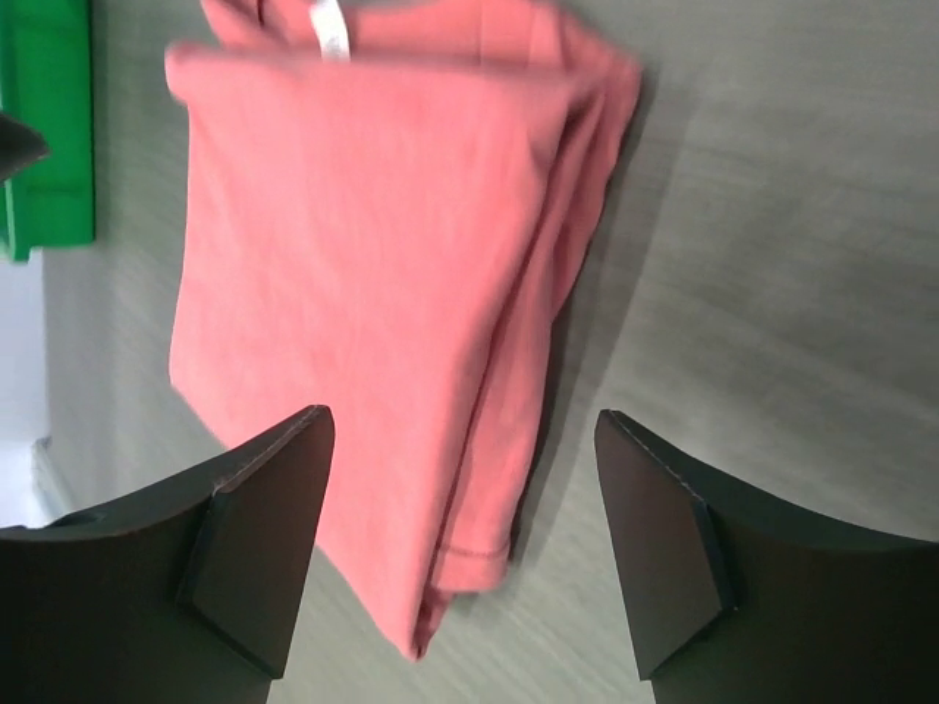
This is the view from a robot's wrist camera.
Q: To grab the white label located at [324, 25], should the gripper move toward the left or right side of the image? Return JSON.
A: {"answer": "left"}
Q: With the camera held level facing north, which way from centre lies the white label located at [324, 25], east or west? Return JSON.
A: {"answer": "west"}
